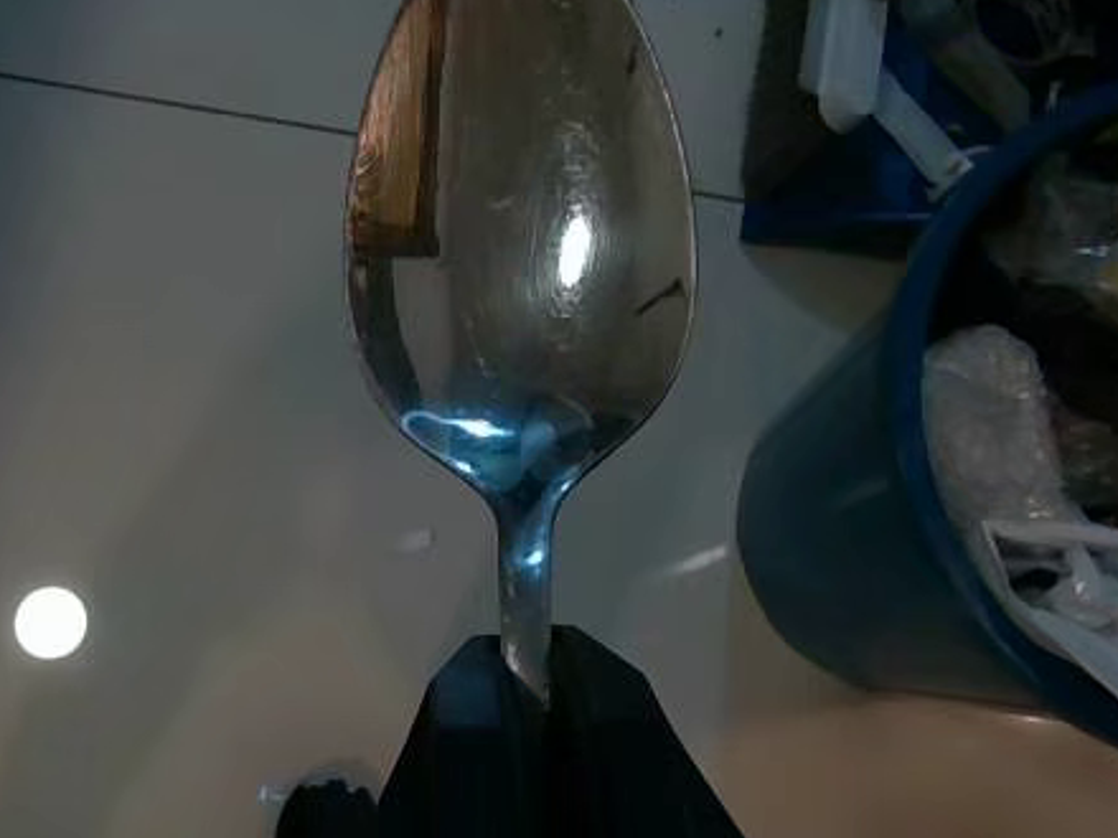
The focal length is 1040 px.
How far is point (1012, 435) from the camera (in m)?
0.438
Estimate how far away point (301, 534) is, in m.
0.684
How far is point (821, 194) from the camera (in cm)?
69.1
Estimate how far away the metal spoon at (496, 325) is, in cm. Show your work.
Real size ≈ 3.9 cm
Opposite edges: (351, 325), (689, 325)
Size in pixels = 689 − 351 = 338 px
Distance from the camera = focal length × real size / size in pixels = 1040 × 3.9 / 338 = 12.0 cm
